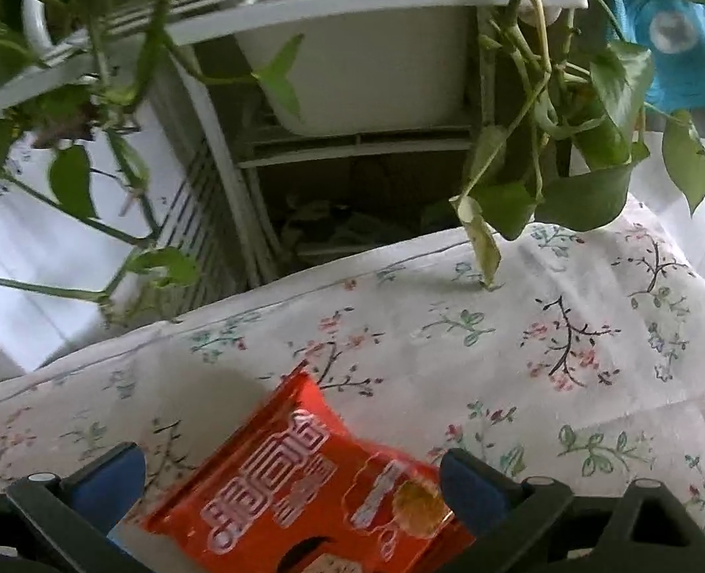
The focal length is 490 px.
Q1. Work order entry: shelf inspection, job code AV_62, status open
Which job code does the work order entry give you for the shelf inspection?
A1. AV_62

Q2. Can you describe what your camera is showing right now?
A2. A shiny red packet lies on a white cloth with a flower pattern between my gripper's fingers, with trailing green plants and a white rack behind it.

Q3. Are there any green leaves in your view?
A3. Yes, green leaves hang down on both sides near the top.

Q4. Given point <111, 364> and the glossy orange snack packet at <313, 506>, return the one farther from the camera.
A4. point <111, 364>

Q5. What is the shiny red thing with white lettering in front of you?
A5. A sealed food packet

